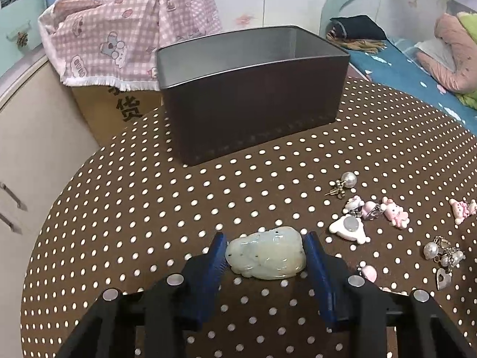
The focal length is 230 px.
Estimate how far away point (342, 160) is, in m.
0.172
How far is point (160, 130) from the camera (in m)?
0.192
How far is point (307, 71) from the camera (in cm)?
14.4
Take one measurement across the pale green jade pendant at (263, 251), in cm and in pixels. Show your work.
Actual size ≈ 2.8 cm
Endpoints: (259, 231), (270, 280)
Size in pixels = sqrt((270 - 259)^2 + (280 - 231)^2) = 50 px
